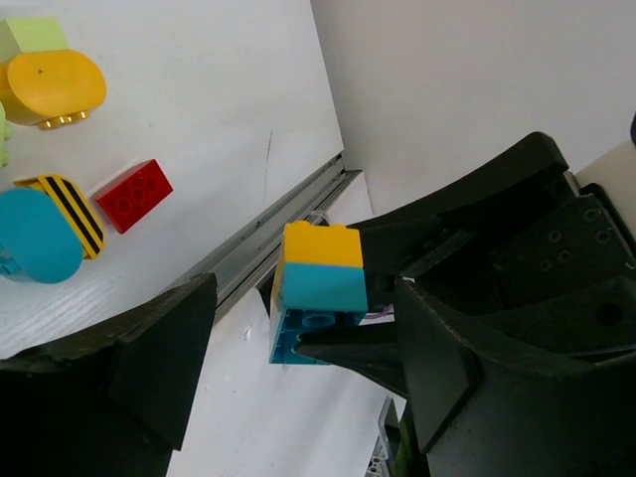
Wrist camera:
gripper approach offset of the yellow brick seen at <310, 243>: 0.018 metres.
the yellow brick seen at <310, 243> left/right from fingers: Right 0.003 metres.
